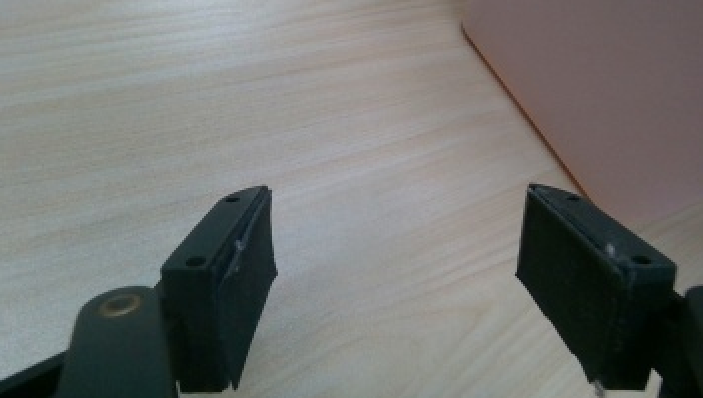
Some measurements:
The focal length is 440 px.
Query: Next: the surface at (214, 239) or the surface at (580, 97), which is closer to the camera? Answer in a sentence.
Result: The surface at (214, 239) is nearer.
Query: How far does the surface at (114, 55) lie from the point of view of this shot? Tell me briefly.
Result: Roughly 0.171m from the viewpoint.
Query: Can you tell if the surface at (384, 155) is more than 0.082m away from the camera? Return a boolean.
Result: True
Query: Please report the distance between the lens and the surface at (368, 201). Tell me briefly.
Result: About 0.177m.
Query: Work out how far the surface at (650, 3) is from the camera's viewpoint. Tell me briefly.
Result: 0.154m or so.
